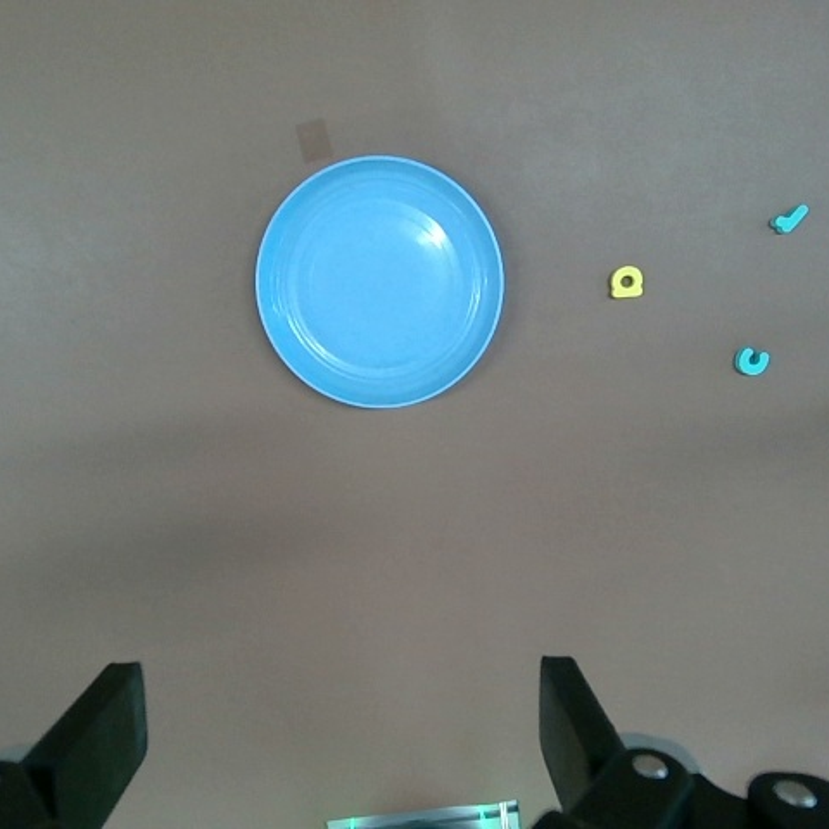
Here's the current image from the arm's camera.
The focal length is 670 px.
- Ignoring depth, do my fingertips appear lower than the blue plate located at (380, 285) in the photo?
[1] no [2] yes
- [2]
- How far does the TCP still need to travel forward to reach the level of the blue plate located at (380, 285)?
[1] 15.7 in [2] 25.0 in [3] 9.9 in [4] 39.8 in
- [1]
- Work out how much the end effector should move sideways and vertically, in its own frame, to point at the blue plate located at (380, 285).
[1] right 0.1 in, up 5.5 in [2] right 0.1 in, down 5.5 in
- [1]
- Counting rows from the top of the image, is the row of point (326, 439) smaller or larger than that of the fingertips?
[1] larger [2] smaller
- [2]
